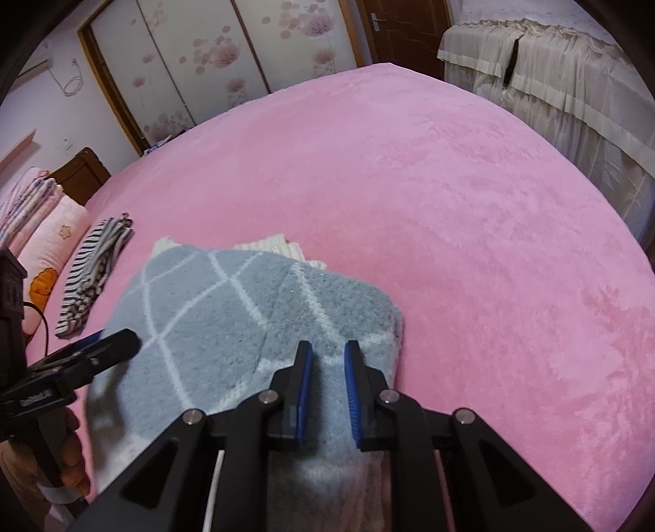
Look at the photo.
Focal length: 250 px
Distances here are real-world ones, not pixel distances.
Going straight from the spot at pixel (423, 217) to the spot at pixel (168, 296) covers 9 inches.
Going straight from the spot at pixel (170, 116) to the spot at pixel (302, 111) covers 74 inches.
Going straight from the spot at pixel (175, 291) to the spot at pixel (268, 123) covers 23 inches.
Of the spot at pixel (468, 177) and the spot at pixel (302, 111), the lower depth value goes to the spot at pixel (468, 177).
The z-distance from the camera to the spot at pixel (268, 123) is 22 inches.
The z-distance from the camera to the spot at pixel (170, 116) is 58 inches.
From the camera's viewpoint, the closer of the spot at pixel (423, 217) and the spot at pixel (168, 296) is the spot at pixel (168, 296).
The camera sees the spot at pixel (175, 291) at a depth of 6 inches.
